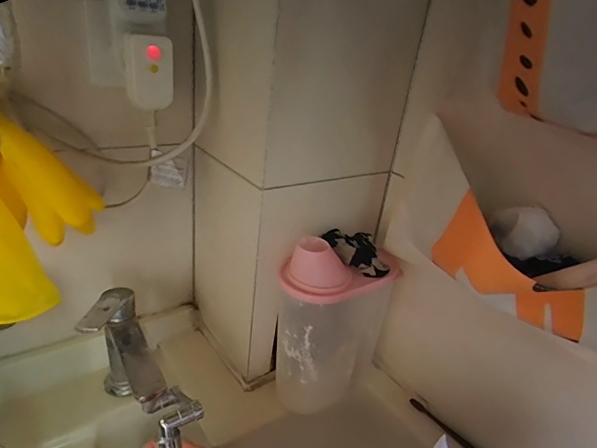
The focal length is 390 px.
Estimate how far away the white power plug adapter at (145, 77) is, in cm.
40.9
